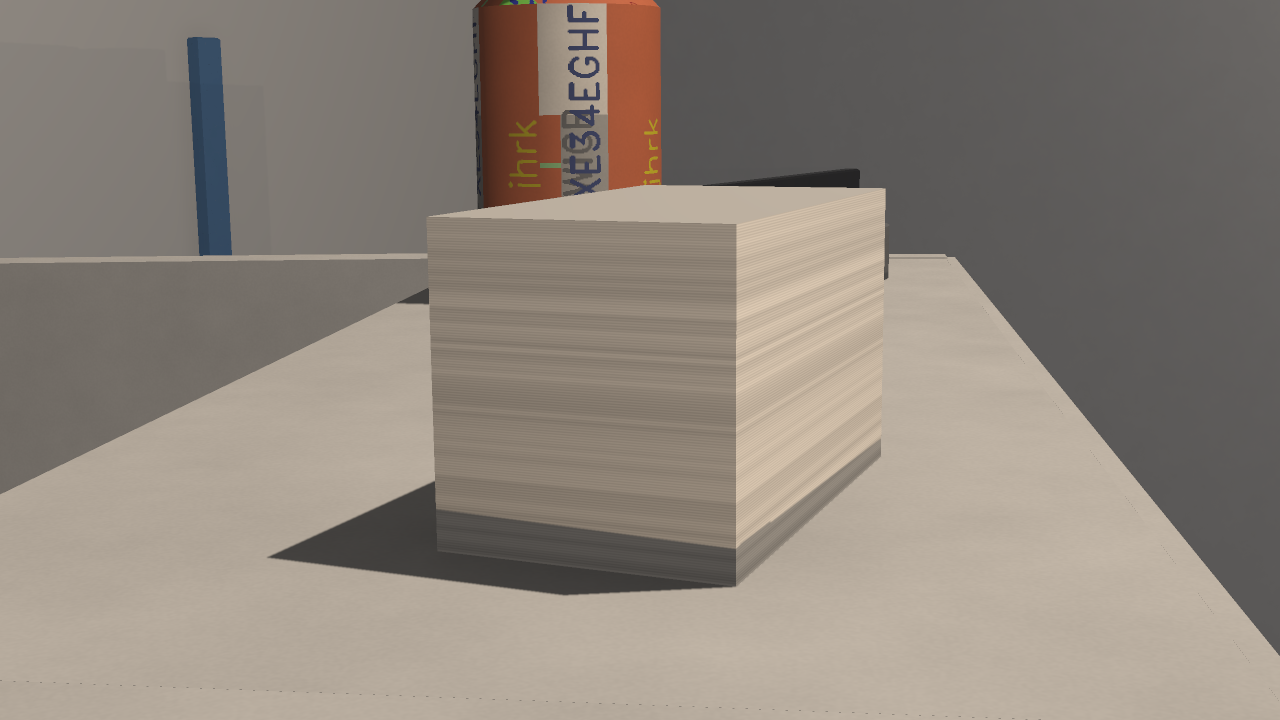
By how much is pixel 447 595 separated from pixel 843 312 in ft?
0.277

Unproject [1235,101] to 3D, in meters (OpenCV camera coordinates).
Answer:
(1.200, -0.521, 3.081)

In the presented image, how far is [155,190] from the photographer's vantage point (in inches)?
112.16

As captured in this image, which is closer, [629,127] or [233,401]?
[233,401]

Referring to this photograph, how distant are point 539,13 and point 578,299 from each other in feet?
0.918

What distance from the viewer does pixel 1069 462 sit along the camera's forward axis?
27.5 cm

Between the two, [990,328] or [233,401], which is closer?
[233,401]

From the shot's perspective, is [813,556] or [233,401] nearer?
[813,556]

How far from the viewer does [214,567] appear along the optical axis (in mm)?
217

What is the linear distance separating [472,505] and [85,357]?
0.483 m

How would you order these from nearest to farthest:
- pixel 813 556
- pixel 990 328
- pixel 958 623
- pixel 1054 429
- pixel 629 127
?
pixel 958 623 → pixel 813 556 → pixel 1054 429 → pixel 990 328 → pixel 629 127

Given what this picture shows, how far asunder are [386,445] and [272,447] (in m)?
0.022

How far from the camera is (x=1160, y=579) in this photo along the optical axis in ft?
0.683

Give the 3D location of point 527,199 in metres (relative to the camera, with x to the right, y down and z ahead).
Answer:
(-0.035, -0.050, 0.481)

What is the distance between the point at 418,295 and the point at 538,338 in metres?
0.313

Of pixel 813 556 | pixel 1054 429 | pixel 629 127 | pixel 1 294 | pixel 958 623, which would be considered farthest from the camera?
pixel 1 294

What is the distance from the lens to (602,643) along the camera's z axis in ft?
0.609

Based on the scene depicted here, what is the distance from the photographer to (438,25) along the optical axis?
3479 mm

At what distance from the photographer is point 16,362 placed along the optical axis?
2.143 feet

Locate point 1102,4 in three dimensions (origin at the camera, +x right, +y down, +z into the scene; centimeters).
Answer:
(96.6, -74.2, 319.4)

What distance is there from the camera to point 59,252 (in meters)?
2.685

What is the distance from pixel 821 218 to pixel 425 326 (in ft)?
0.758

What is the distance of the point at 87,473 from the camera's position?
273mm
